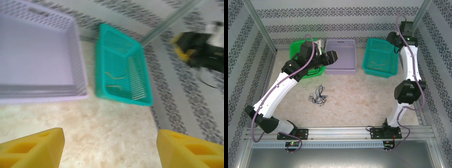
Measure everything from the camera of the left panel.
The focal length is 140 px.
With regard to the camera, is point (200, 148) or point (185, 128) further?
point (185, 128)

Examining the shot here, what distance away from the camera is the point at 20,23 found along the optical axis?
0.481 meters

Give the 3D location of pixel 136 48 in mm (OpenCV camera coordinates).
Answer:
(143, -196, 728)

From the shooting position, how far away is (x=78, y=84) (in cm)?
48.6

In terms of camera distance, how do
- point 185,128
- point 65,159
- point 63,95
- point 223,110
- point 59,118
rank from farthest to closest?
1. point 185,128
2. point 223,110
3. point 63,95
4. point 59,118
5. point 65,159

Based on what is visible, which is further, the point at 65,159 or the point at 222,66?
the point at 65,159

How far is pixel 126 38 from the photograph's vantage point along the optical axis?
2.228 feet

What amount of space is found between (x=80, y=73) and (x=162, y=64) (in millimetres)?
490

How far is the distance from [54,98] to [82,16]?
371 mm

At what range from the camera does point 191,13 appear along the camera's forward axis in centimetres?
63.9

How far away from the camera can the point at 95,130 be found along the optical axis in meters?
0.496

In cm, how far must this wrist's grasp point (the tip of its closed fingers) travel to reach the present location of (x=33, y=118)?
37.9

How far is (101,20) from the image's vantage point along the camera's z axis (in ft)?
1.998

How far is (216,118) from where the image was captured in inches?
22.65

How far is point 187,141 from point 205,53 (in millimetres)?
363

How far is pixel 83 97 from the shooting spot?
0.427 meters

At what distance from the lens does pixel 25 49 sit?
1.494 ft

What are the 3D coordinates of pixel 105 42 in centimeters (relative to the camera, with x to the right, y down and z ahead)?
(-1.9, -20.9, 68.0)

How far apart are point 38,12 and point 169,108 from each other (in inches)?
28.83

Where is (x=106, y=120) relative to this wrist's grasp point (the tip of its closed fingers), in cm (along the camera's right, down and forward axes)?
(-1.2, 10.7, 44.9)

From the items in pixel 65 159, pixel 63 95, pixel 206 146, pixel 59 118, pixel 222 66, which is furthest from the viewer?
pixel 63 95

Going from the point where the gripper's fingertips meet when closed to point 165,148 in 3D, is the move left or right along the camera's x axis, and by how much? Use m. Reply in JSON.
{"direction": "right", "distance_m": 0.033}

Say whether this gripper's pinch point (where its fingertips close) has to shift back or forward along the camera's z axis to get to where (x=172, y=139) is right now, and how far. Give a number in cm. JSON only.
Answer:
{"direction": "back", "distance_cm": 1.8}

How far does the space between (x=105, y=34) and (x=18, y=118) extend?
481 millimetres

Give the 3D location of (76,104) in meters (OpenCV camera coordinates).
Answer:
(-0.120, 0.070, 0.491)

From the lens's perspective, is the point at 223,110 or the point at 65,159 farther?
the point at 223,110

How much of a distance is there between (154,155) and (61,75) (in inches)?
20.83
